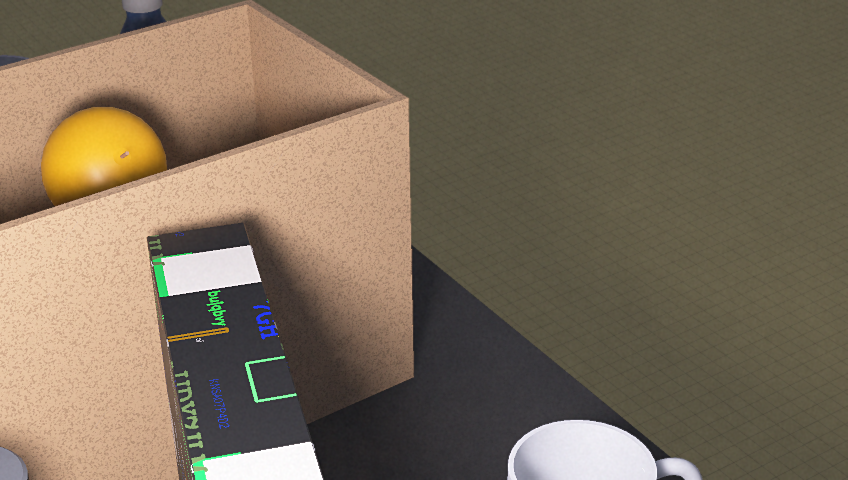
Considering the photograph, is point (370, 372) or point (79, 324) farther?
point (370, 372)

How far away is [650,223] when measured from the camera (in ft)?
8.275

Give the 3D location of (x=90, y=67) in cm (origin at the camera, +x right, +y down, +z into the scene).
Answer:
(-22.8, -11.8, 98.3)

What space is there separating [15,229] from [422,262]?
0.430 m

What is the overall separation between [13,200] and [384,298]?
0.873 feet

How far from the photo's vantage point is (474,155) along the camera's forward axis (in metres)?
2.740

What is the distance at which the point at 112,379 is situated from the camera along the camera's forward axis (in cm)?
86.2

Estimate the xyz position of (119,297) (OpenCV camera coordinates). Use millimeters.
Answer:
(-178, 34, 839)

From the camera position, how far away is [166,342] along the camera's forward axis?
72.9 centimetres

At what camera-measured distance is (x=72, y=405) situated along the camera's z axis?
0.853 metres

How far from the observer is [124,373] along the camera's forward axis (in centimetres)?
86.6

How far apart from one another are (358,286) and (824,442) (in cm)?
125.3

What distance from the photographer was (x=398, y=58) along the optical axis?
3.115 meters

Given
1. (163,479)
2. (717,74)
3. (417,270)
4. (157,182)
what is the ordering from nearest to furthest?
(157,182), (163,479), (417,270), (717,74)

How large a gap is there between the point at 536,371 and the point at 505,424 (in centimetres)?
6.4

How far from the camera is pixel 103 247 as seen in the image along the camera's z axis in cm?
81.8

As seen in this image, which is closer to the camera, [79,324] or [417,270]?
[79,324]

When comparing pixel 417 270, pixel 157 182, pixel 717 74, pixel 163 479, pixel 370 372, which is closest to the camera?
pixel 157 182

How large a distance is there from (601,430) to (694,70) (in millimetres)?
2303

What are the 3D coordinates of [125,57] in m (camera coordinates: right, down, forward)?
(-0.207, -0.126, 0.995)

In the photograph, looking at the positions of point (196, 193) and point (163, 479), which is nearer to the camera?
point (196, 193)

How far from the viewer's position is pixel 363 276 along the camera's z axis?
3.112 ft

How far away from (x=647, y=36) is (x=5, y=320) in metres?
2.555
